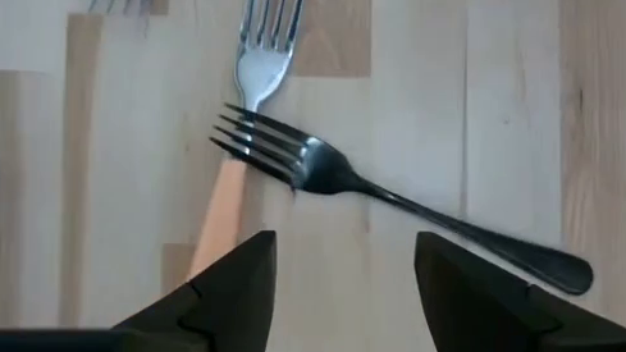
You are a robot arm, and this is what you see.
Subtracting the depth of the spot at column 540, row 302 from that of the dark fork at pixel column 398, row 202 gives 113 mm.
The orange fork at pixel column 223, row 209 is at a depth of 177 mm.
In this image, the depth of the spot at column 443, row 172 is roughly 184 mm.
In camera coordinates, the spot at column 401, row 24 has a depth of 186 mm.
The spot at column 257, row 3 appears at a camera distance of 184 mm.
